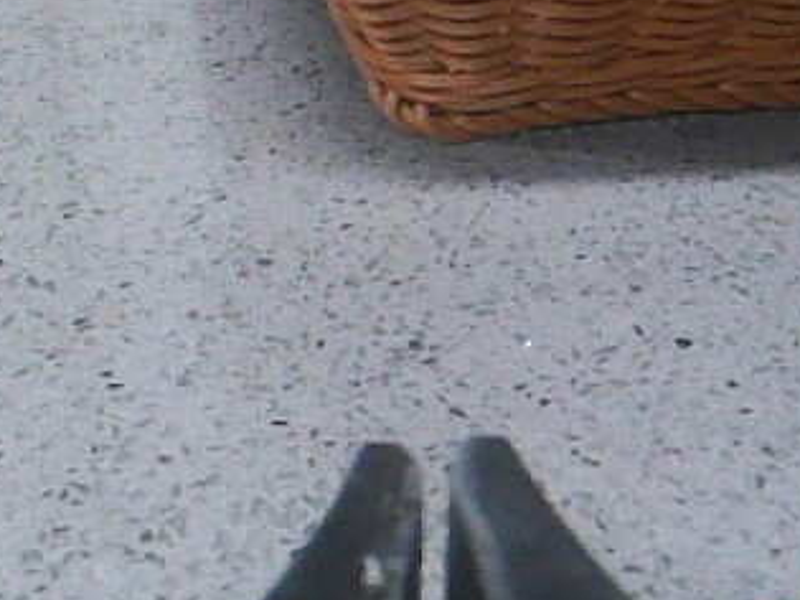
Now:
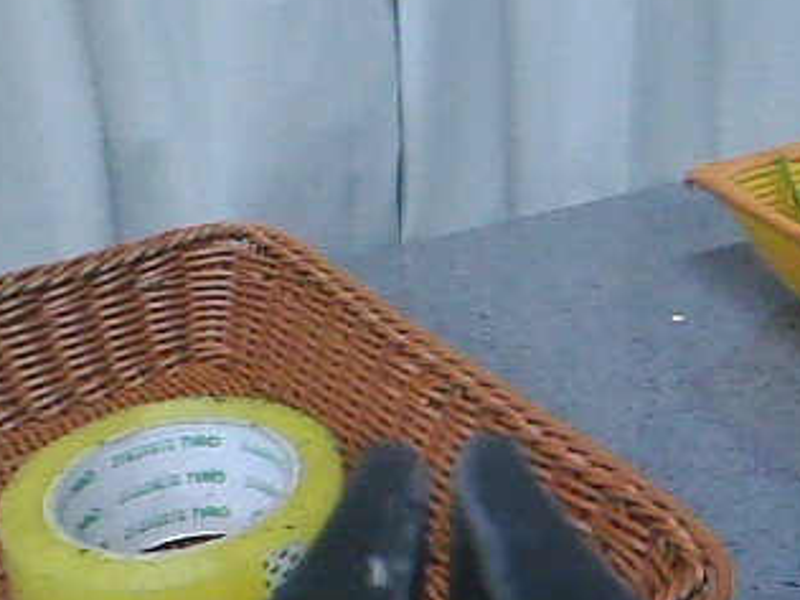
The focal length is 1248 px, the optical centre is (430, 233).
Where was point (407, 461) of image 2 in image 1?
on the gripper
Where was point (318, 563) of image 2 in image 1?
on the gripper
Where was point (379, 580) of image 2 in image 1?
on the gripper
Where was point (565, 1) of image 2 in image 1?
out of view
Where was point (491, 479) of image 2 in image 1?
on the gripper
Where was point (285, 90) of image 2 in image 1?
out of view
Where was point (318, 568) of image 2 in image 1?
on the gripper
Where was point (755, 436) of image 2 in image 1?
out of view
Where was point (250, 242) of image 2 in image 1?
out of view
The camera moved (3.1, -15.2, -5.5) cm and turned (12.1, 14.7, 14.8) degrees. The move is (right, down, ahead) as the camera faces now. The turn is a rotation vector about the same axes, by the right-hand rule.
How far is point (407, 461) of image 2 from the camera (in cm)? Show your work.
Same point in image 1: it moves with the camera, so can't triangulate
Estimated depth ≈ 10.8 cm
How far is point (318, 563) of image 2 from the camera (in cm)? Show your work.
Same point in image 1: it moves with the camera, so can't triangulate
Estimated depth ≈ 8.7 cm
